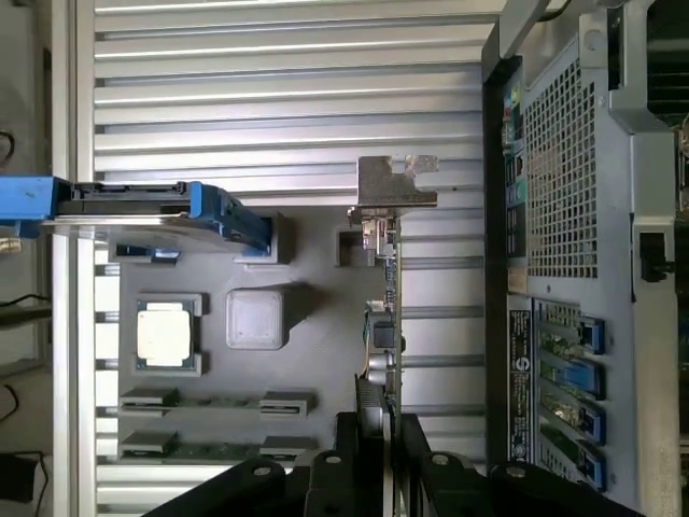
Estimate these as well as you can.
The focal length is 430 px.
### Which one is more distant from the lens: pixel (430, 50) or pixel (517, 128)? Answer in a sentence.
Pixel (430, 50) is further away.

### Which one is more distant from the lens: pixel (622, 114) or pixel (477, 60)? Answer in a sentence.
Pixel (477, 60) is further away.

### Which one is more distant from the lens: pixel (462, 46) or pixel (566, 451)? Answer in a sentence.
Pixel (462, 46) is further away.

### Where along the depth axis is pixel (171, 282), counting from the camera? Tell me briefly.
About 0.345 m.

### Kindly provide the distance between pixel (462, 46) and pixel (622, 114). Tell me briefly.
Roughly 0.201 m.

